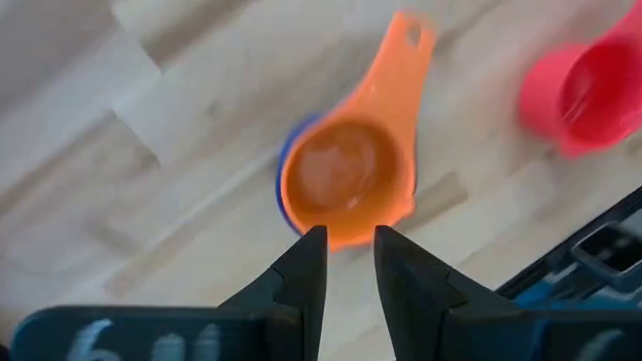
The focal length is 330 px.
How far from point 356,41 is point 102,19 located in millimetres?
159

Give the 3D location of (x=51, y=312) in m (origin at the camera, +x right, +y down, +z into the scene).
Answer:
(-0.029, 0.014, 0.035)

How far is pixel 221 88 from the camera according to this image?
0.732 ft

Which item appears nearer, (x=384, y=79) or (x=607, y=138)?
(x=384, y=79)

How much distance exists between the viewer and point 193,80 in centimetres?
21.9

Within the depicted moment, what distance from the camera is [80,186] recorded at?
0.225 m

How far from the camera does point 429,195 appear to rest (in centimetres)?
27.2

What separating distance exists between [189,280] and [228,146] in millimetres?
110

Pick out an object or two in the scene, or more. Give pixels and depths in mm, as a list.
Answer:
- orange cup (348, 171): 233 mm

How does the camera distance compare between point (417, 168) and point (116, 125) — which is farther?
point (417, 168)

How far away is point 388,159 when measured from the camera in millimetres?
211

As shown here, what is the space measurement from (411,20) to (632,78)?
0.568 feet

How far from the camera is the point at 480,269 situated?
0.994 ft

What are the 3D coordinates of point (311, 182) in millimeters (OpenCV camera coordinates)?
(-7, 1, 231)

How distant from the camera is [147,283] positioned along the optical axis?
9.95 inches

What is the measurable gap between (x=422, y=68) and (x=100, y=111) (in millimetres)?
203

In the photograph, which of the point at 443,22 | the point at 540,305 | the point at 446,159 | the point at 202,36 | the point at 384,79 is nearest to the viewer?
the point at 384,79

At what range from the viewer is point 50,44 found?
7.87 inches
